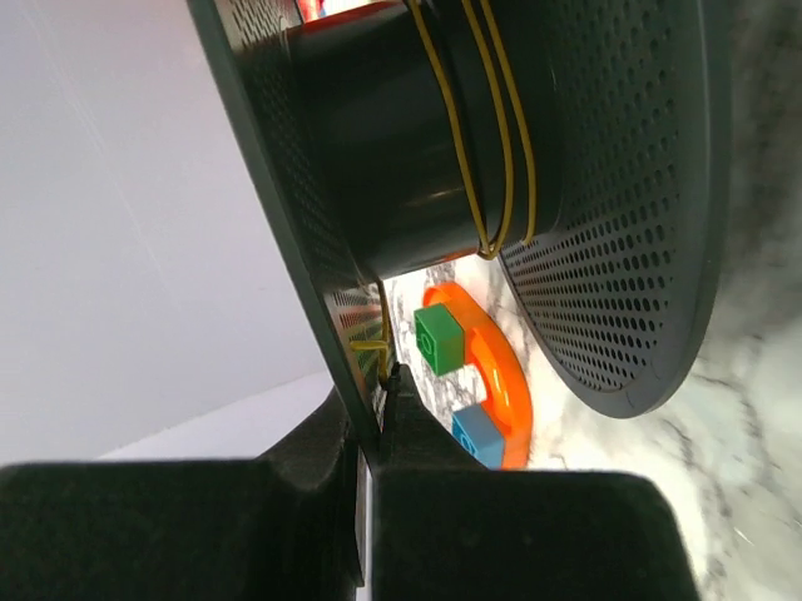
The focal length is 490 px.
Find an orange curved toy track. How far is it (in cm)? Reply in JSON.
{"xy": [489, 351], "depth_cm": 28.6}
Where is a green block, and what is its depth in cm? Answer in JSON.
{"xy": [439, 332], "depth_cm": 29.6}
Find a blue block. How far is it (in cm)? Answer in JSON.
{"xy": [474, 431], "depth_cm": 29.6}
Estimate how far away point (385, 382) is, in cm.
11.9
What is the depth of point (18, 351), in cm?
62.1
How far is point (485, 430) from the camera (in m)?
0.296
